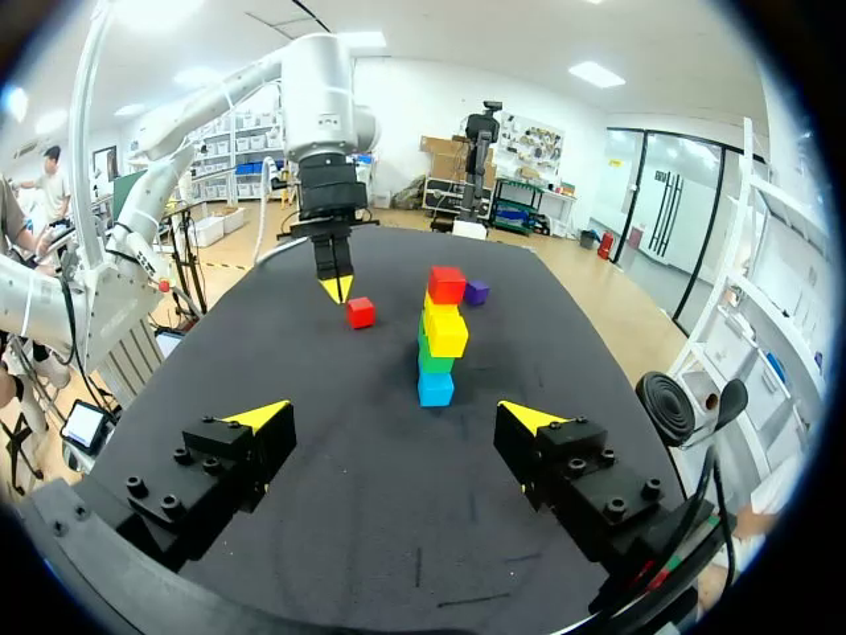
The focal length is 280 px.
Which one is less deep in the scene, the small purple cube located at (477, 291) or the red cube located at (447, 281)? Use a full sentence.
Of the small purple cube located at (477, 291) and the red cube located at (447, 281), the one in front from the camera's view is the red cube.
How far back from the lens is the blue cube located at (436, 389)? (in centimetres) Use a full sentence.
The camera's distance to the blue cube located at (436, 389) comes out to 27.2 centimeters.
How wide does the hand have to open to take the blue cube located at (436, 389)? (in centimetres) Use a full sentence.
From the image, the width of the blue cube located at (436, 389) is estimated at 3.5 centimeters.
